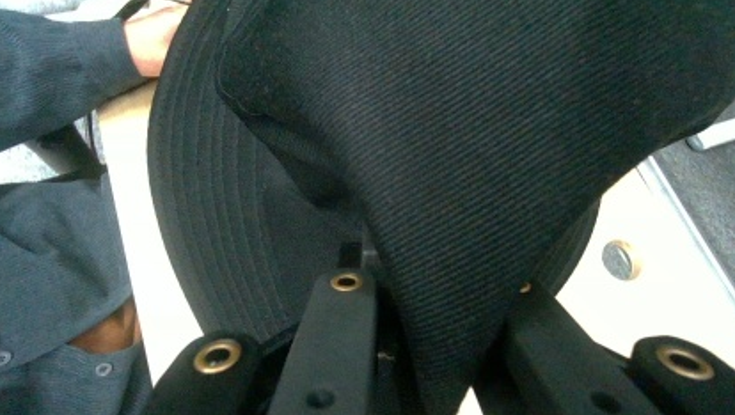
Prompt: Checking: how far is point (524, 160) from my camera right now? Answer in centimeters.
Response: 6.4 cm.

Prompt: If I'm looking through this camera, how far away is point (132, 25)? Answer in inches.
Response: Maybe 15.7 in.

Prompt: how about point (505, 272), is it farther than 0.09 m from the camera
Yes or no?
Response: no

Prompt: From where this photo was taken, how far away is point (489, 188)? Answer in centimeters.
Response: Approximately 6.5 cm.

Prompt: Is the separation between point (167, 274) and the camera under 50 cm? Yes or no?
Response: yes

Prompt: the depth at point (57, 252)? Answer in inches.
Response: Around 15.4 in.

